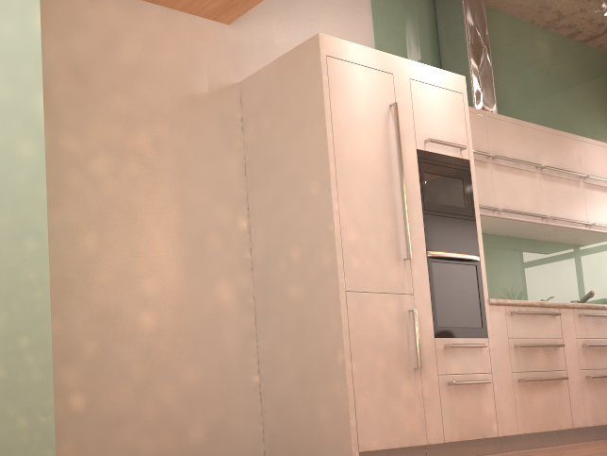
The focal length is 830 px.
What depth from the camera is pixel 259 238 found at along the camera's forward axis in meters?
4.76

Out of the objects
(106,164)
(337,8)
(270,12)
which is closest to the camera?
(106,164)

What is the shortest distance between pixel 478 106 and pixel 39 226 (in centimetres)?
423

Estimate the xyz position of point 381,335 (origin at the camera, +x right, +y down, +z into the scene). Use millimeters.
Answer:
(405, 560, 4316)

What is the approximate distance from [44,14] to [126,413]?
2.06m

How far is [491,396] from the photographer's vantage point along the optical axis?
4.78m

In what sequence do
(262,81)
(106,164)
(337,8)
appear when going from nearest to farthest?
(106,164) → (262,81) → (337,8)

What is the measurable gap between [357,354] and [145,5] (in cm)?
225

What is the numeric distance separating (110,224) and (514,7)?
414 cm

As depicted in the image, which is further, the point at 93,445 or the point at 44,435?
the point at 93,445

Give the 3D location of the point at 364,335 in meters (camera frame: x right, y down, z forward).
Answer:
(0.31, 0.55, 4.24)

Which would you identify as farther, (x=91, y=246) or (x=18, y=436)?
(x=91, y=246)

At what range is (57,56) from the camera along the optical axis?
4.29m

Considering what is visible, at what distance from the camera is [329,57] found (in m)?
4.51

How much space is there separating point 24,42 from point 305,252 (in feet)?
7.37

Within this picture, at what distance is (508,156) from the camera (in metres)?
5.94

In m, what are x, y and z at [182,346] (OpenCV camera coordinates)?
(-0.64, 0.63, 4.37)

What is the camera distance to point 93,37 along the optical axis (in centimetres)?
445

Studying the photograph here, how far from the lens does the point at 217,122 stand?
4.86 m

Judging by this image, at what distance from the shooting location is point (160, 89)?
15.3ft

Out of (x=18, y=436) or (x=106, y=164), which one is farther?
(x=106, y=164)

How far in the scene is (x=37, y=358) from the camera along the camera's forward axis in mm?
2245

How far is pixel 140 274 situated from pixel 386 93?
66.7 inches
